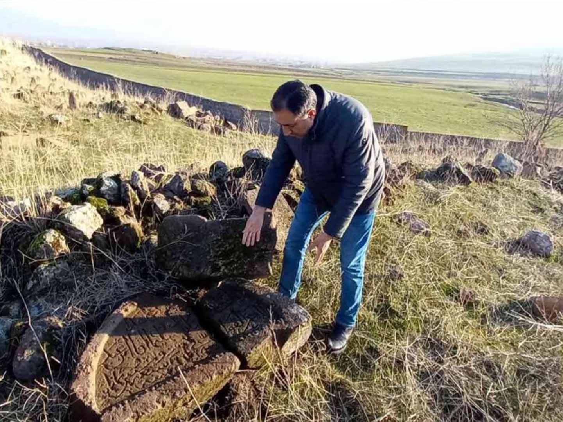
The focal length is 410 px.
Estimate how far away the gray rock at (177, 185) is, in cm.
483.6
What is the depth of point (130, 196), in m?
4.426
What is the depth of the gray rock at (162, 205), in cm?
441.8
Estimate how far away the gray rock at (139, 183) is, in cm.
454.7
